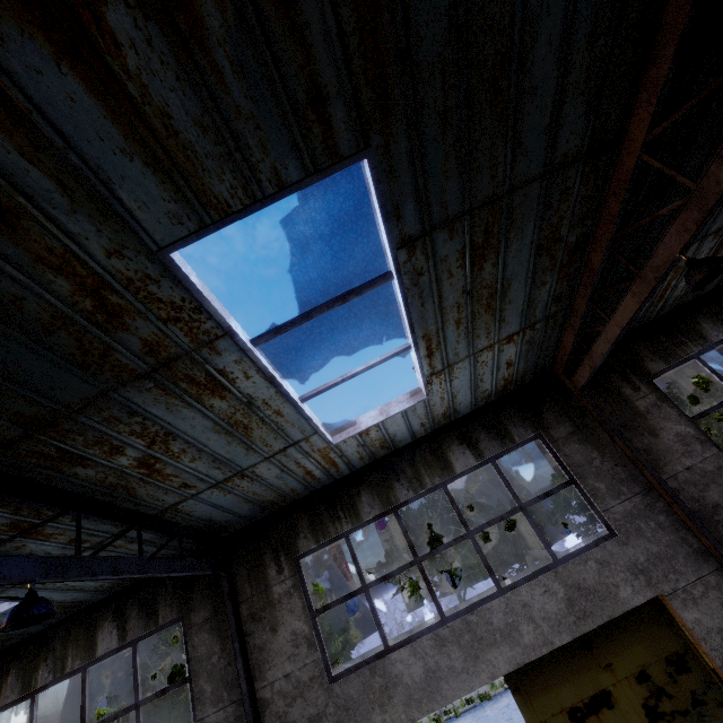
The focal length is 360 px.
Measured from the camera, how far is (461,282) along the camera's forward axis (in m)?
4.72

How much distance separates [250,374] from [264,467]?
245cm

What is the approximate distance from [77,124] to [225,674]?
8.36 m

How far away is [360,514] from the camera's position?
732cm

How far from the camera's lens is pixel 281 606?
6.86 metres

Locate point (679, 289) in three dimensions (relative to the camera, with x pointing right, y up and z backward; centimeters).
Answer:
(645, 146, -734)

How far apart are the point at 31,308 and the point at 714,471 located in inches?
388

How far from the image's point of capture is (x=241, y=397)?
4.72 m

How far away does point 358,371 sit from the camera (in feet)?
17.6

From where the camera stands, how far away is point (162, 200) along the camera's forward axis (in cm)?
276

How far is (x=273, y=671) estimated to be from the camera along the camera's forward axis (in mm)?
6398

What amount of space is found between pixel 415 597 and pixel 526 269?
24.5m

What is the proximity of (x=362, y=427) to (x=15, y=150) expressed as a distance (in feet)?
17.7

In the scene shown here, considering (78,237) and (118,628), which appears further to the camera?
(118,628)

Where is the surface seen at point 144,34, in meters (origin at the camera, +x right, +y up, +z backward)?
(-1.27, 1.92, -2.12)

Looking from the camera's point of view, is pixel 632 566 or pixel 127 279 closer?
pixel 127 279

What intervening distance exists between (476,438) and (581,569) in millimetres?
2727

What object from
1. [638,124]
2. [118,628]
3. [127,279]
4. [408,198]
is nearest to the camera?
[127,279]

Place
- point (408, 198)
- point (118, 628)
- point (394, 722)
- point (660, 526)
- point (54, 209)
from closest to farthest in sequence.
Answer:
point (54, 209), point (408, 198), point (394, 722), point (660, 526), point (118, 628)

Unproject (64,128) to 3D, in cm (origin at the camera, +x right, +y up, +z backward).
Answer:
(-187, 147, -228)

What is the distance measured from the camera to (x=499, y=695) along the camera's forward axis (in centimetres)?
1711

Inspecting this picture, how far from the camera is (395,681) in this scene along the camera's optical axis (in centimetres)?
597

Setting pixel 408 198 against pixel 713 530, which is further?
pixel 713 530
